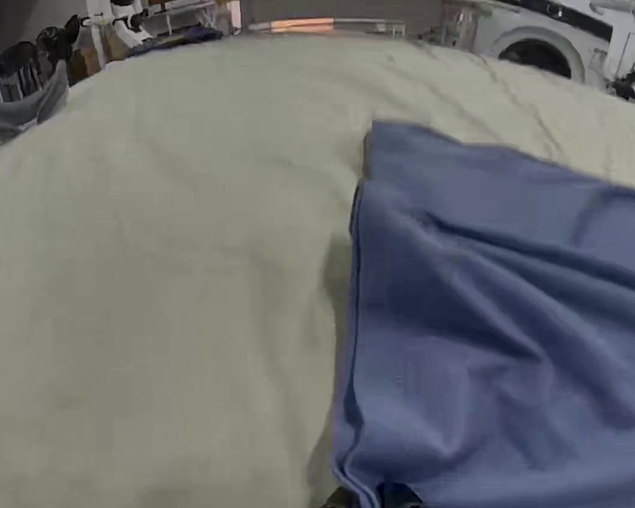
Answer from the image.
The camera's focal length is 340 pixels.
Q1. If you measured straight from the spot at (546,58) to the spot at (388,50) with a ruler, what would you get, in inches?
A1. 42 inches

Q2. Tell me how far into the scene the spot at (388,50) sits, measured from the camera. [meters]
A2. 0.62 meters

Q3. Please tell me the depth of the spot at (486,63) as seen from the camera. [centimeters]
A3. 63 centimeters

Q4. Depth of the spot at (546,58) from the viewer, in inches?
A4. 45 inches

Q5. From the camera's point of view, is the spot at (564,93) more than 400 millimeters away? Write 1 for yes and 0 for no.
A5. 1

